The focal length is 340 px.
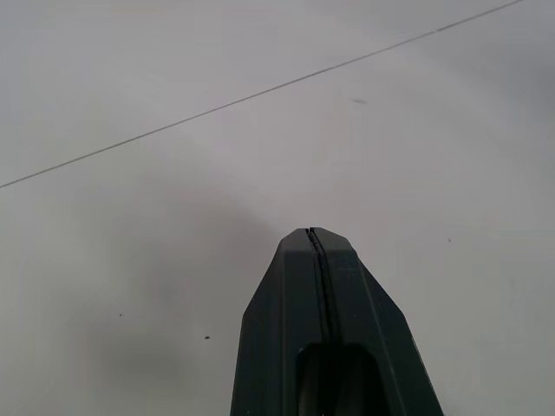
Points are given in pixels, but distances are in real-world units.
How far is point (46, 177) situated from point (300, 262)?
0.477ft

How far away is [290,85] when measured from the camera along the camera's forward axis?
20.4cm

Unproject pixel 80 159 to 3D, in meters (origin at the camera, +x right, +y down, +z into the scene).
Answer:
(-0.096, -0.025, 0.165)

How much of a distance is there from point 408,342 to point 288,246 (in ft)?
0.10

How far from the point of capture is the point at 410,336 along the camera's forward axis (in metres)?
0.06

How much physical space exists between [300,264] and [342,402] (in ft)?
0.09

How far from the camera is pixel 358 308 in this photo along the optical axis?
0.06 metres

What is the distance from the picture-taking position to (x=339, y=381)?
0.06 meters

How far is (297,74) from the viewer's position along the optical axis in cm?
21.0

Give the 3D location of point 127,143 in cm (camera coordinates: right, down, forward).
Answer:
(-7.5, -3.3, 17.2)

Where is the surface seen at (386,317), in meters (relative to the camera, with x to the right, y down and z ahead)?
(0.020, 0.020, 0.064)

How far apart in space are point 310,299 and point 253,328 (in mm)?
12

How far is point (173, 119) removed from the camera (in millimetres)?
181

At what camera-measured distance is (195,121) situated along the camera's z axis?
7.15 inches

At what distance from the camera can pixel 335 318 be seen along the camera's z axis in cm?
6.1

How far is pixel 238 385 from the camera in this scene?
5.6cm
